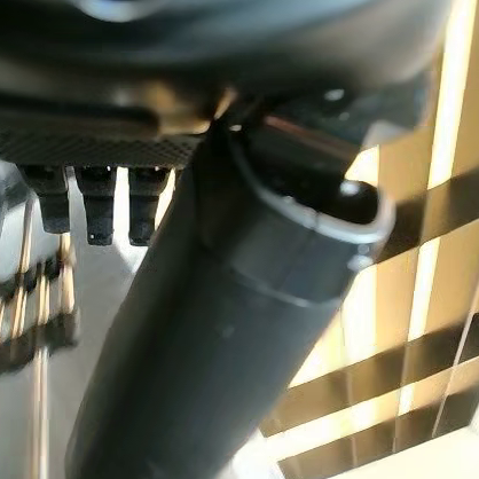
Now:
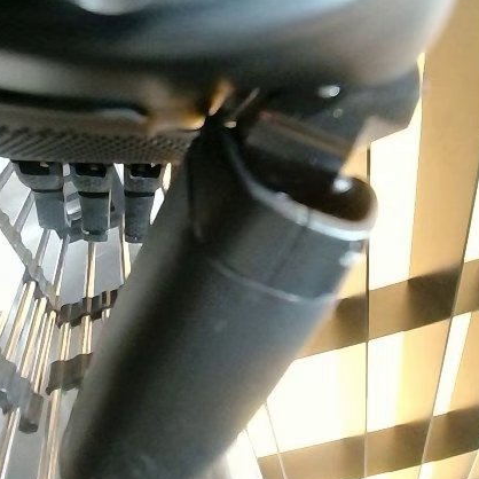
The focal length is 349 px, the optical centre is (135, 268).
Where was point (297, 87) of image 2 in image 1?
on the gripper
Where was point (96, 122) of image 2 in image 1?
on the gripper
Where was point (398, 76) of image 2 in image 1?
on the gripper
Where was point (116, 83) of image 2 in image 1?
on the gripper
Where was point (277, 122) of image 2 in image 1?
on the gripper
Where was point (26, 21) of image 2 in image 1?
on the gripper
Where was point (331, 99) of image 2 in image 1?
on the gripper
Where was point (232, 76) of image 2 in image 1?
on the gripper
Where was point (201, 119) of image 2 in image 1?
on the gripper
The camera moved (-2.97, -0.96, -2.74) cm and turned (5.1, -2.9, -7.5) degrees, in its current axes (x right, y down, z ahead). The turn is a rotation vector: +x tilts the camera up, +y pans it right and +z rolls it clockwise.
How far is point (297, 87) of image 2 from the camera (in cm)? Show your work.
Same point in image 1: it moves with the camera, so can't triangulate
Estimated depth ≈ 5.0 cm
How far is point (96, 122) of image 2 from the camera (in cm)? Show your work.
Same point in image 1: it moves with the camera, so can't triangulate
Estimated depth ≈ 6.5 cm
